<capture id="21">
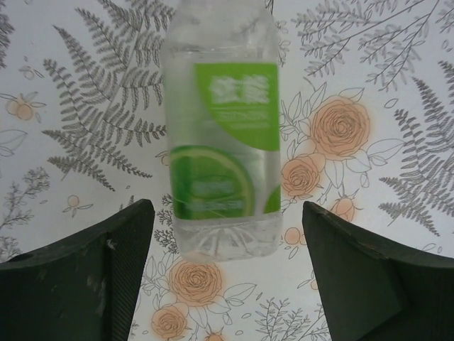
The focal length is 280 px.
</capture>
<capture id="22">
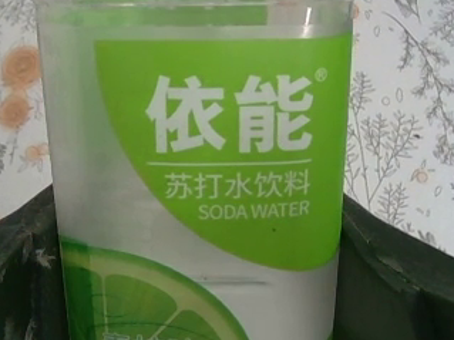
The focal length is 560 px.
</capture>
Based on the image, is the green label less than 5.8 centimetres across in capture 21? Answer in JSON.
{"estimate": true}
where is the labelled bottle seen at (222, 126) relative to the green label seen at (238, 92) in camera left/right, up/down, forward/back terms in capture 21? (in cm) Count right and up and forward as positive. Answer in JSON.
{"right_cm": -0.8, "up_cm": -1.5, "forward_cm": 0.1}
